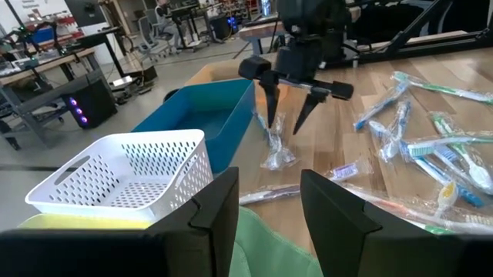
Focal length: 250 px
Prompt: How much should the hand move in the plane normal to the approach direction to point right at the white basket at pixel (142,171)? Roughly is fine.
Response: left: 19 centimetres, down: 14 centimetres

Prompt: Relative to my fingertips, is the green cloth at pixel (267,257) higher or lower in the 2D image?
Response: lower

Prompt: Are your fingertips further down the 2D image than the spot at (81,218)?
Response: no

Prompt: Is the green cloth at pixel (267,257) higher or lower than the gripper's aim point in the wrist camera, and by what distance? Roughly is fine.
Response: down: 15 centimetres

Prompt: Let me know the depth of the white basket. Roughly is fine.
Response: 42 centimetres

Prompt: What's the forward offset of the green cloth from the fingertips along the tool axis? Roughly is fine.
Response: 10 centimetres

